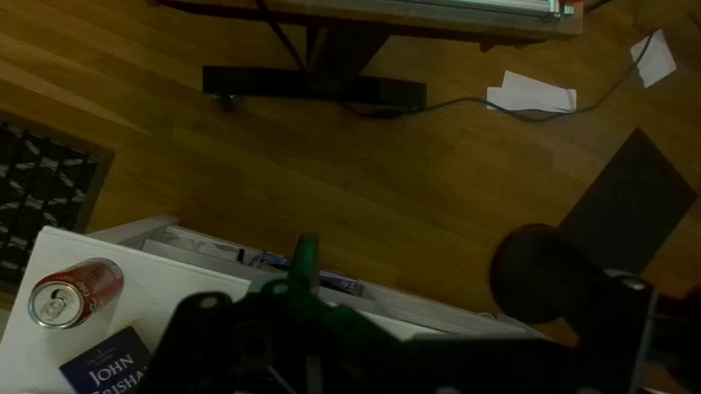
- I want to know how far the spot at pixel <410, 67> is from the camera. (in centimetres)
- Approximately 135.4cm
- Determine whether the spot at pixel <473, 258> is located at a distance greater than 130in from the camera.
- No
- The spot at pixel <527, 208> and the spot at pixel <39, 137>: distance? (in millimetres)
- Approximately 1592mm
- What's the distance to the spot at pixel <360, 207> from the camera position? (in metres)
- Approximately 1.351m
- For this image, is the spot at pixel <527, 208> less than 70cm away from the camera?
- No
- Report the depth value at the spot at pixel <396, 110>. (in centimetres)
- Approximately 135.2cm
